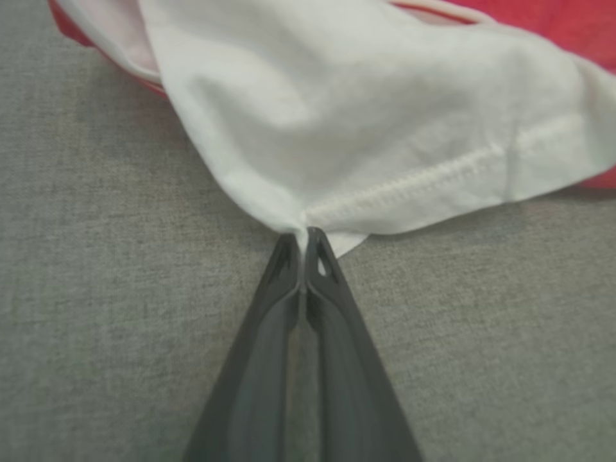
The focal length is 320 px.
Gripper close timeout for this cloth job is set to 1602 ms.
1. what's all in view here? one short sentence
A white and red piece of cloth, a grey woven-looking surface and the two dark gripper fingers.
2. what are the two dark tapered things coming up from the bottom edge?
the gripper's fingers
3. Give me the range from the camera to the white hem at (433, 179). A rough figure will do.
4 inches
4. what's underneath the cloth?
a grey fabric-like surface
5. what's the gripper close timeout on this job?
1602 ms
